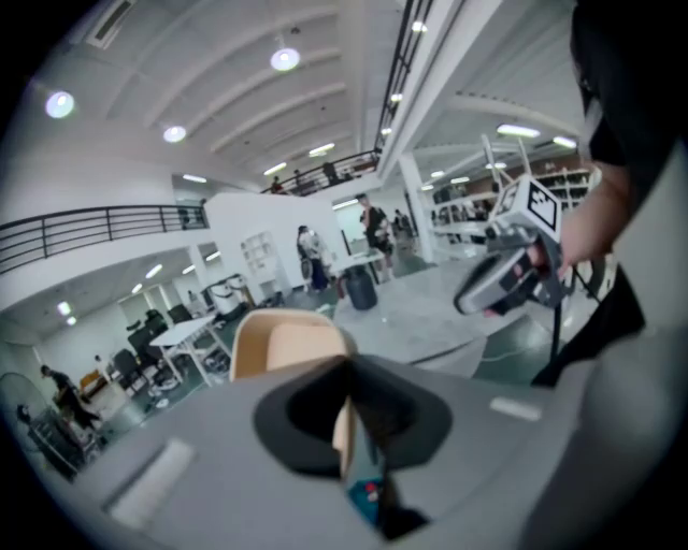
lens-to-spot at pixel (x=309, y=214) distance (meters) = 4.04
line length the spot at pixel (x=483, y=270) to the spot at pixel (x=234, y=190) (meters) = 8.86
the spot at pixel (x=326, y=176) camera range (meters) = 5.31
